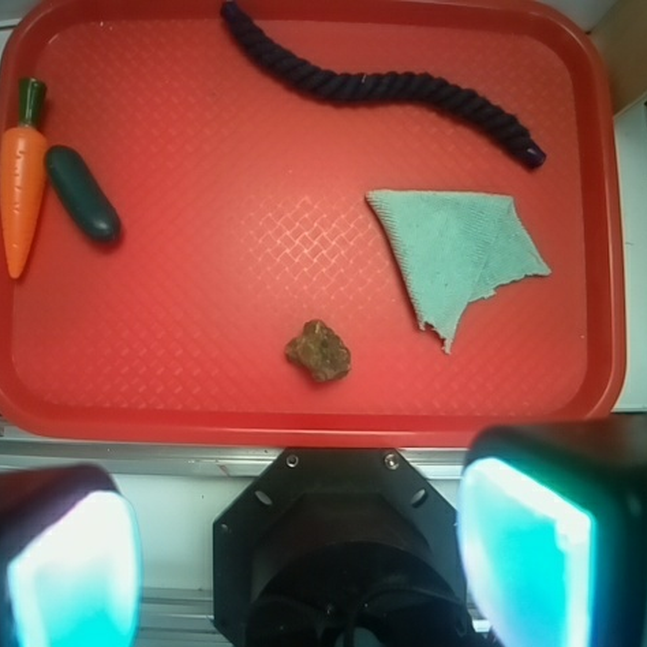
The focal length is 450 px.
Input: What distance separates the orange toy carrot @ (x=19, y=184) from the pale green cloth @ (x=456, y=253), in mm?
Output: 273
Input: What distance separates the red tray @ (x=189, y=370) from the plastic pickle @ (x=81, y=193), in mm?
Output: 125
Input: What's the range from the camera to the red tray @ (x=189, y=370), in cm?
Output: 27.9
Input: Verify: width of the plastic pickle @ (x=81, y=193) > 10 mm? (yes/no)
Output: yes
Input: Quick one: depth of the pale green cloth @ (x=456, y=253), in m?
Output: 0.281
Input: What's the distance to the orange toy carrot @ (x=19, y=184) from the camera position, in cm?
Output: 26.5
